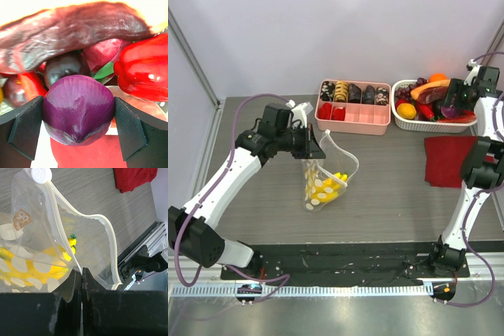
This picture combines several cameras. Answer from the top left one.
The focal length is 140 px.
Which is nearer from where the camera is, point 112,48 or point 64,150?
point 112,48

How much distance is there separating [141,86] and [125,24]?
67 mm

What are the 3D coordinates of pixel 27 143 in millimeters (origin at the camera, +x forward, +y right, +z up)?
(59, -25, -26)

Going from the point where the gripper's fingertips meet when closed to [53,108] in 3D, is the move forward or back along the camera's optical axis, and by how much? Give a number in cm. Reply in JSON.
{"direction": "back", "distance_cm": 4.0}

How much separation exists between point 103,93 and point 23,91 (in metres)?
0.15

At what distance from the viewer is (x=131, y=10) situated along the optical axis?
13.2 cm

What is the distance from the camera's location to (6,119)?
0.235ft

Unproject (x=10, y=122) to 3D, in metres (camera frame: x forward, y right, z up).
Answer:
(0.077, -0.041, -0.022)

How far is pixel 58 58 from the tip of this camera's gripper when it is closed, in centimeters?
6.0

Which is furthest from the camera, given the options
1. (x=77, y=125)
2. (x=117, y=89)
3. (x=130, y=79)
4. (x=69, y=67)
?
(x=117, y=89)

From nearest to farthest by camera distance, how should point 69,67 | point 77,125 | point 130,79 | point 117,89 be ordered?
point 77,125, point 130,79, point 69,67, point 117,89

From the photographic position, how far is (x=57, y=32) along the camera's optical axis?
5.98 inches

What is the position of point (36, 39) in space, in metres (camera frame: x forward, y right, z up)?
(0.156, -0.055, 0.052)

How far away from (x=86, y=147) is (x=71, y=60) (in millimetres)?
163

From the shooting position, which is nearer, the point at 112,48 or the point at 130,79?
the point at 130,79

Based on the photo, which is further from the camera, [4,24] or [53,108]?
[4,24]

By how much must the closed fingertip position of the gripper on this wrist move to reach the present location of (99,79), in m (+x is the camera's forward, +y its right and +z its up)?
(0.070, 0.030, 0.026)

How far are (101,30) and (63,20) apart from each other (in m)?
0.04

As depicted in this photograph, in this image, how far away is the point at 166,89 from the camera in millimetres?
136

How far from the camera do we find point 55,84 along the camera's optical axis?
5.23 inches

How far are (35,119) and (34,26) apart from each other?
107mm

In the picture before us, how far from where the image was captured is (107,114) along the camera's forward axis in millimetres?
99

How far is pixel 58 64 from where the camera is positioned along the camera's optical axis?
168 mm

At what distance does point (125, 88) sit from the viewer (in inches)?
6.16

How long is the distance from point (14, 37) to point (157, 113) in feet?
0.61

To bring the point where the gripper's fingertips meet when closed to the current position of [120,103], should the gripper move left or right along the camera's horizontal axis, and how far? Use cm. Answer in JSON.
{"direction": "right", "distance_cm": 3.6}

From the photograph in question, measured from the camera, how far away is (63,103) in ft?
0.37
